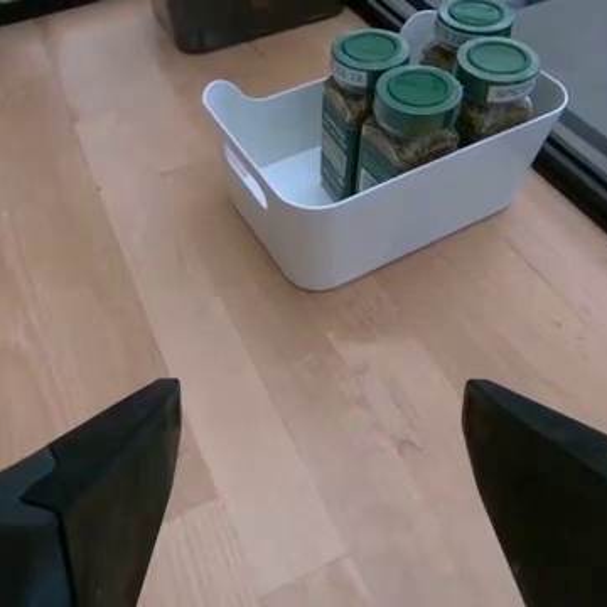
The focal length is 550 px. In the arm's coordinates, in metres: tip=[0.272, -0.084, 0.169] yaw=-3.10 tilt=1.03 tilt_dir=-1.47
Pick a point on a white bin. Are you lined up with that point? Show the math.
White bin: at (329, 241)
Where the gripper would land if lowered straight down: (332, 584)
Error right in the image ≈ 0.010 m
Error up in the image ≈ 0.161 m
Image right, in the arm's axes = (cos(yaw), sin(yaw)) = (cos(-3.10), sin(-3.10)) = (-0.999, -0.042)
Image up, in the arm's axes = (-sin(yaw), cos(yaw)) = (0.042, -0.999)
Move = error right * image right + error up * image up = 0.010 * (-0.999, -0.042) + 0.161 * (0.042, -0.999) = (-0.003, -0.161) m
New position = tip + move = (0.272, -0.084) + (-0.003, -0.161) = (0.269, -0.245) m
Length of the move = sqrt((-0.003)^2 + (-0.161)^2) = 0.161 m
Lined up (within 0.02 m)? 0.161 >= 0.02, so no
